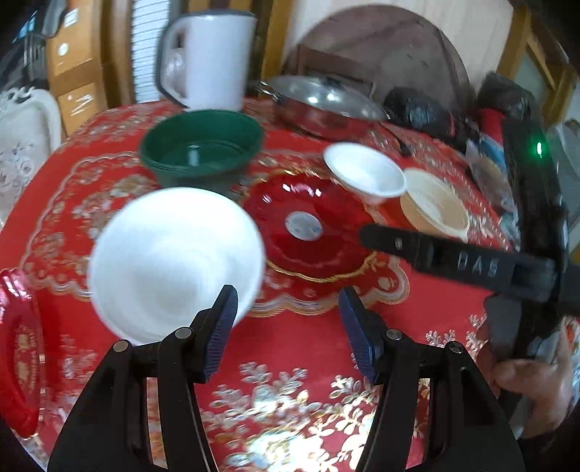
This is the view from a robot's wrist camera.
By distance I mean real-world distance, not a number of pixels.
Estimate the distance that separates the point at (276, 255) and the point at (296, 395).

Roughly 14.5 cm in a straight line.

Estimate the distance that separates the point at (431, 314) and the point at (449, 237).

Roughly 11.1 cm in a straight line.

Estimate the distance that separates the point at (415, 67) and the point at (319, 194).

Roughly 117.0 cm in a straight line.

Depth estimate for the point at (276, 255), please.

Approximately 24.2 cm.

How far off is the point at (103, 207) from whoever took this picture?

Looks like 23.4 cm.

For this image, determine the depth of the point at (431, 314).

Roughly 22.8 cm from the viewpoint.

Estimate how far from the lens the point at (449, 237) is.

The camera is 25.5 cm from the point at (449, 237).

